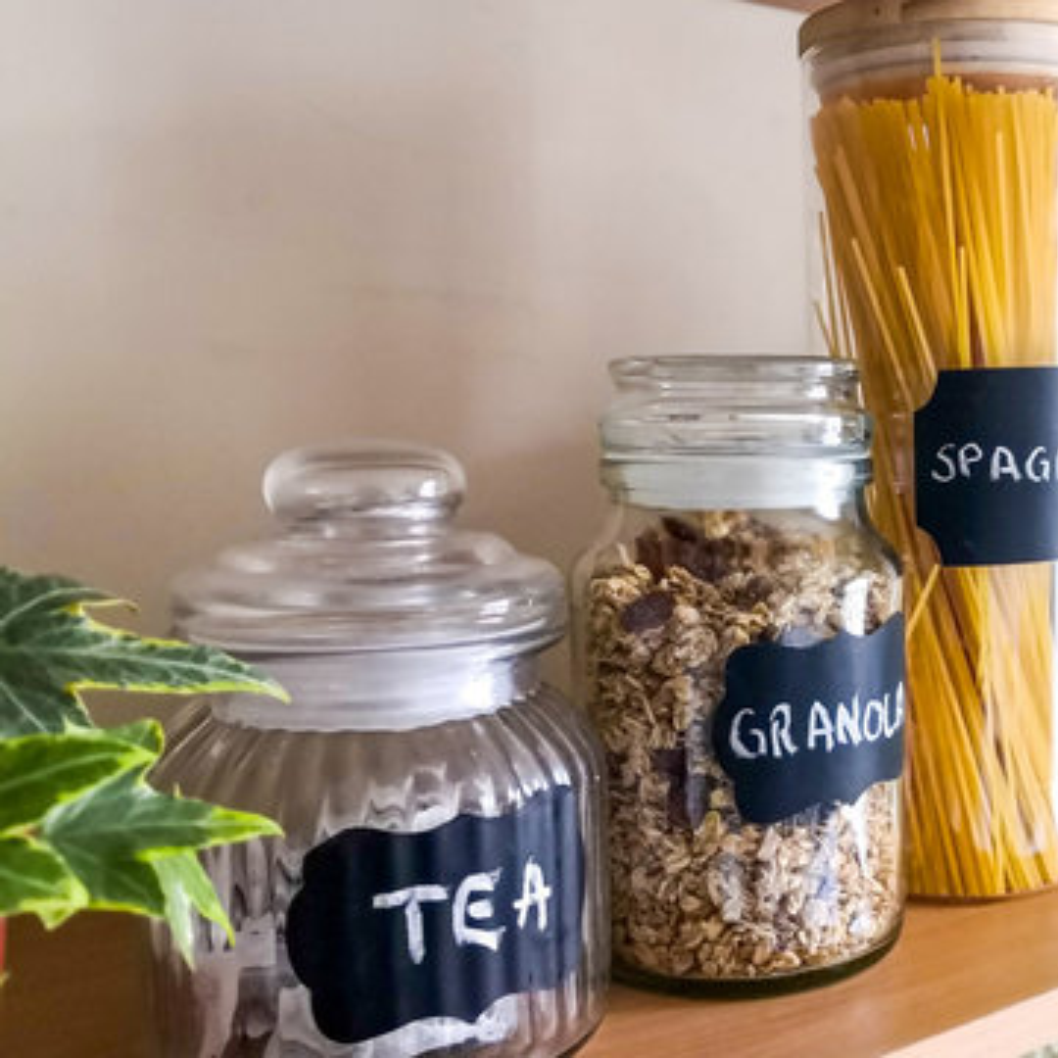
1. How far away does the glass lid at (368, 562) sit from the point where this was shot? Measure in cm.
Close to 56.8 centimetres.
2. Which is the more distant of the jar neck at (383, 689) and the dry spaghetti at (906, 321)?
The dry spaghetti.
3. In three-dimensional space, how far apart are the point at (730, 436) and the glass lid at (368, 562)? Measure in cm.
Just about 11.0 centimetres.
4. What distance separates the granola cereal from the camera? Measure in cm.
60.5 centimetres from the camera.
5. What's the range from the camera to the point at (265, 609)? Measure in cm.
The camera is 55.5 centimetres from the point at (265, 609).
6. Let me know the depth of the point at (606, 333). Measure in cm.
Its depth is about 79.5 centimetres.
